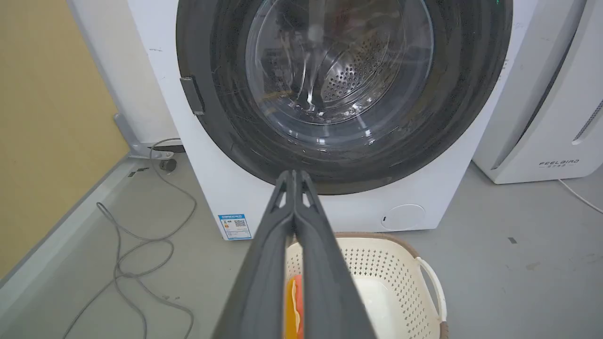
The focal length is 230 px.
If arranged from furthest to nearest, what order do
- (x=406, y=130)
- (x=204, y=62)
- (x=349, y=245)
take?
(x=349, y=245), (x=406, y=130), (x=204, y=62)

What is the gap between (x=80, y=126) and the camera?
2.581ft

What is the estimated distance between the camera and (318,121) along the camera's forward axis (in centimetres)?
47.3

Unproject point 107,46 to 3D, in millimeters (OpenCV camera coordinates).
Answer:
(-704, -437, 817)

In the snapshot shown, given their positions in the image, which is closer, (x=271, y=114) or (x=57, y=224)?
(x=271, y=114)

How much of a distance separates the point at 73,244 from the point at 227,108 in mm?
808

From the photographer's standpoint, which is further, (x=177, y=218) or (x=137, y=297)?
(x=177, y=218)

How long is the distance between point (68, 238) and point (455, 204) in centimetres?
130.4

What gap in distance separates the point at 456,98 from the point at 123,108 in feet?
3.868

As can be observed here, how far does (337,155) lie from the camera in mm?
464

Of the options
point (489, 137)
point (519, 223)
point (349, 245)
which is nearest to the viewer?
point (349, 245)

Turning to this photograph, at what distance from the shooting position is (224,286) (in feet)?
1.935

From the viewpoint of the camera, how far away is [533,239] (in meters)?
0.613

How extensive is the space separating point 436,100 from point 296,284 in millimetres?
449

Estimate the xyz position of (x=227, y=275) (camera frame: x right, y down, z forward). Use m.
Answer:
(-0.190, 0.299, 0.614)

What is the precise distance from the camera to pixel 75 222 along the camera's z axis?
0.778 m

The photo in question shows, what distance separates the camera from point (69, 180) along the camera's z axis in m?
0.751

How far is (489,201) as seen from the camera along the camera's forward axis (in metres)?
0.736

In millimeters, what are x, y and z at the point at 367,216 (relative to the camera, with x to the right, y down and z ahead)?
(181, 139, 601)

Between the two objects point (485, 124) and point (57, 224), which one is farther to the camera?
point (57, 224)

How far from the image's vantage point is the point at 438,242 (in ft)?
2.101

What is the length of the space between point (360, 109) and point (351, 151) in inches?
3.38

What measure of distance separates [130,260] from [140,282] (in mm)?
95
